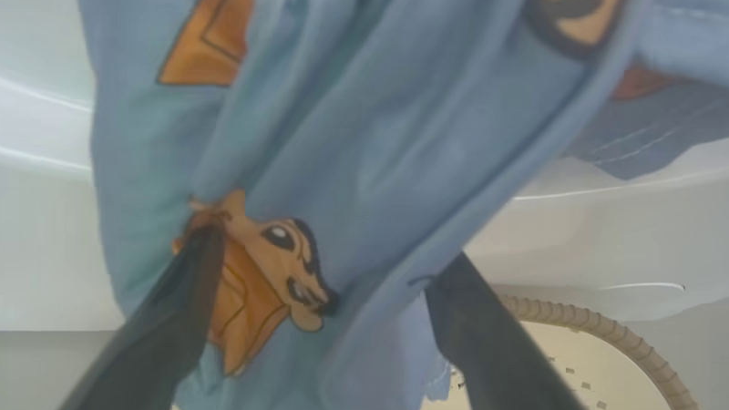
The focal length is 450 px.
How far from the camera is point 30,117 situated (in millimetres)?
117

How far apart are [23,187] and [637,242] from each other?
0.243m

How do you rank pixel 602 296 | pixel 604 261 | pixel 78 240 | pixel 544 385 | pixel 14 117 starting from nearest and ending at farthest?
pixel 544 385, pixel 14 117, pixel 78 240, pixel 604 261, pixel 602 296

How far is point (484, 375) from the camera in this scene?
7.6cm

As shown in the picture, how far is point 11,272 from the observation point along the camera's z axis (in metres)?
0.206

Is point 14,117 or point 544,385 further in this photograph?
point 14,117

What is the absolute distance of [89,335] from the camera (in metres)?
0.316

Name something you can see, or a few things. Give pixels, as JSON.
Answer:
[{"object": "clothes", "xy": [387, 109]}]

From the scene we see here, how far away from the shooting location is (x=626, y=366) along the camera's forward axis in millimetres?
251

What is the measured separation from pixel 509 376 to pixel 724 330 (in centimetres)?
45.2

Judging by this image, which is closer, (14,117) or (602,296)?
(14,117)

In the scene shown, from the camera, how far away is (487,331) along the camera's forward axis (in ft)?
0.257

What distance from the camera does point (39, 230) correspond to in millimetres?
166

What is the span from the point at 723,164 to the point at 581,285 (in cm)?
12.5

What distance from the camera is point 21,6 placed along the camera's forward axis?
9.8cm

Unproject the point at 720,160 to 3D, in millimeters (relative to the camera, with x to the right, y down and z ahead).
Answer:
(115, -14, 149)

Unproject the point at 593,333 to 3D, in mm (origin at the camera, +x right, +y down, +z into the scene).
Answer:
(124, 69, 252)

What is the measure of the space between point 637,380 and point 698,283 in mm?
73
